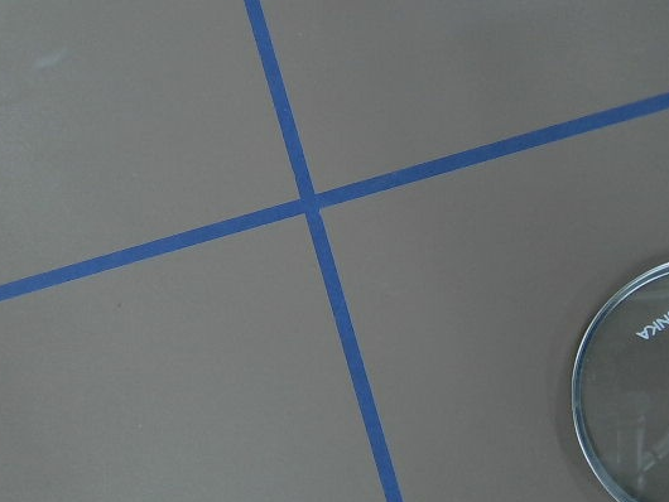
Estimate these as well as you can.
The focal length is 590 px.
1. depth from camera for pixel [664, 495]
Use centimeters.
Depth: 37.3 centimetres.
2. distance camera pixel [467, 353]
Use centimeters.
It's roughly 38.2 centimetres from the lens.
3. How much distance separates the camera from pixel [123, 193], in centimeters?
About 39.1 centimetres from the camera.
